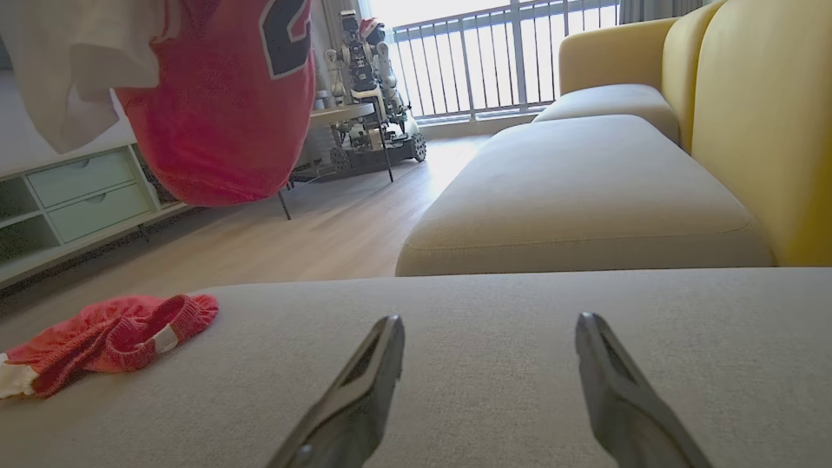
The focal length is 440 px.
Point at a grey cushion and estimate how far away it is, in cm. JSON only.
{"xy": [708, 429], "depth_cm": 22.5}
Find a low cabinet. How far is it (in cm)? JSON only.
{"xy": [56, 194], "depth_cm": 173.4}
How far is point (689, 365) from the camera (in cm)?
27.3
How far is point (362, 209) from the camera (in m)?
2.128
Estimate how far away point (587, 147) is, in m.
1.000
